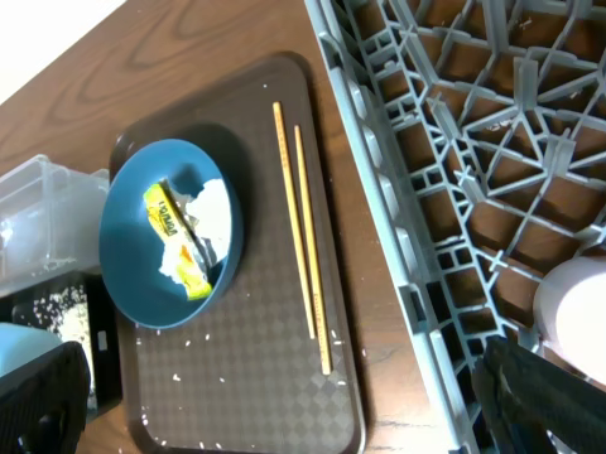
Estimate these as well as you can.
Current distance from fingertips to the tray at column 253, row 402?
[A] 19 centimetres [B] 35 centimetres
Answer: B
